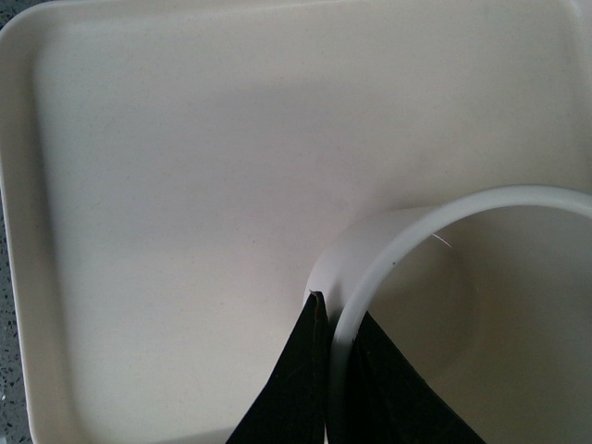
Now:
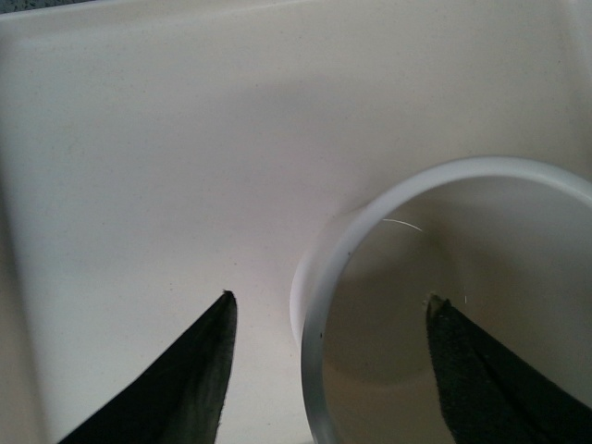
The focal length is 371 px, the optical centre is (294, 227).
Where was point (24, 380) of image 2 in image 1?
[55, 338]
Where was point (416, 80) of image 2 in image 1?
[430, 80]
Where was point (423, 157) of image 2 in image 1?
[432, 152]
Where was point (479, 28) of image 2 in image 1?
[490, 36]
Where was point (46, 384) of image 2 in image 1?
[74, 343]
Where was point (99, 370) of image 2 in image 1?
[123, 333]
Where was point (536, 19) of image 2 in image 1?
[543, 31]
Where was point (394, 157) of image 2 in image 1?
[406, 151]
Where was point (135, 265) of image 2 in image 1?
[161, 237]
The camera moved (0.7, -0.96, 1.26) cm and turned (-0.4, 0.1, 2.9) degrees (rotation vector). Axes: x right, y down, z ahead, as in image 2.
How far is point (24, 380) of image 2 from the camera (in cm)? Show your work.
Same point in image 1: (55, 338)
Lens distortion: small
Without the rotation = (55, 338) rotated by (0.4, -0.1, -2.9) degrees = (60, 347)
Shift in x = 60 - 24 = 36 px
Pixels from centre = 60 - 294 = -234 px
Depth = (focal length * move right - pixels from centre * move ahead) / shift = (371 * 0.7 - (-234) * 1.26) / 36 = (259.7 - (-294.84)) / 36 = 554.54 / 36 = 15.4 cm
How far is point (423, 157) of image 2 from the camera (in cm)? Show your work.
Same point in image 1: (432, 152)
Lens distortion: small
Without the rotation = (432, 152) rotated by (0.4, -0.1, -2.9) degrees = (427, 142)
Shift in y = 142 - 157 = -15 px
Pixels from centre = 142 - 227 = -85 px
Depth = (focal length * move down - pixels from centre * move ahead) / shift = (371 * (-0.96) - (-85) * 1.26) / (-15) = (-356.16 - (-107.1)) / (-15) = -249.06 / (-15) = 16.6 cm
